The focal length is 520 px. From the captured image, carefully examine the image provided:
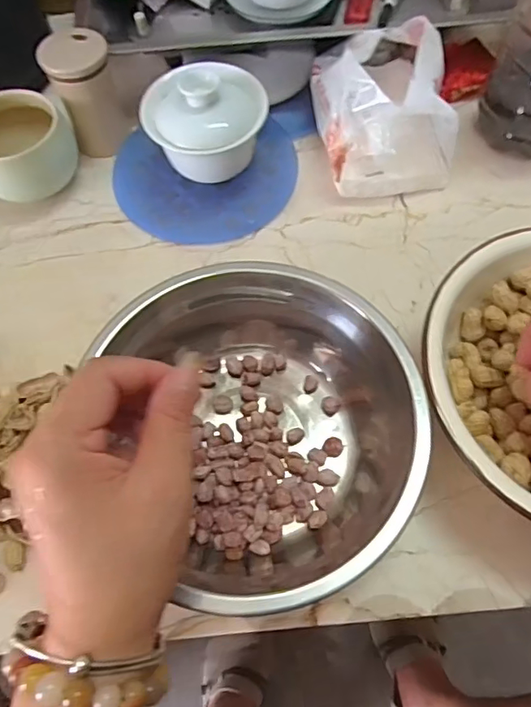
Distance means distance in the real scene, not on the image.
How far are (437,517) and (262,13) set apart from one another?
1.446ft

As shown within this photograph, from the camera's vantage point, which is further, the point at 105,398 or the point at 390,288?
the point at 390,288

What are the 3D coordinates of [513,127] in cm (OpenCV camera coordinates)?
(20.2, -18.4, 42.3)

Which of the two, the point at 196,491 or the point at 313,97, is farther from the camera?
the point at 313,97

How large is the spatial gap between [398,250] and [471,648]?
0.564 metres

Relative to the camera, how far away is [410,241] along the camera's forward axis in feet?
1.338

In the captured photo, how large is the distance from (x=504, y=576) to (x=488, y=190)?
11.59 inches

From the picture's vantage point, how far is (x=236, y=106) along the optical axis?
38.6 cm

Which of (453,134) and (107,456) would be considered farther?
(453,134)

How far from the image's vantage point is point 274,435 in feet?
1.091

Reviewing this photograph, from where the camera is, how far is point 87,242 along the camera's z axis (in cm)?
41.4

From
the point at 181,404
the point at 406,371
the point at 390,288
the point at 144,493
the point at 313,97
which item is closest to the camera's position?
the point at 144,493

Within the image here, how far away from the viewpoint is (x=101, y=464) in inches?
7.81

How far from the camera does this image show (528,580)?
29.7 centimetres

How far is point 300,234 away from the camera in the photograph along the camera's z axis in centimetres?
41.3

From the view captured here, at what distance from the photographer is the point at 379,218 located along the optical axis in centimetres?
41.8

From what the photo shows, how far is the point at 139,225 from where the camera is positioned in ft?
1.378

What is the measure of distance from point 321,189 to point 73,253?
20.8 cm

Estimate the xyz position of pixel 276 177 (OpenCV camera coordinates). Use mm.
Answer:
(9, -147, 434)

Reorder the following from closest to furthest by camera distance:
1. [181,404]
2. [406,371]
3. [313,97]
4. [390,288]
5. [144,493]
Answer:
[144,493]
[181,404]
[406,371]
[390,288]
[313,97]

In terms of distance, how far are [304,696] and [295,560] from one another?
488 mm

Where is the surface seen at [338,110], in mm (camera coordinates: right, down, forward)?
(56, -186, 398)

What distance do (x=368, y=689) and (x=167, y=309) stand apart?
24.62 inches
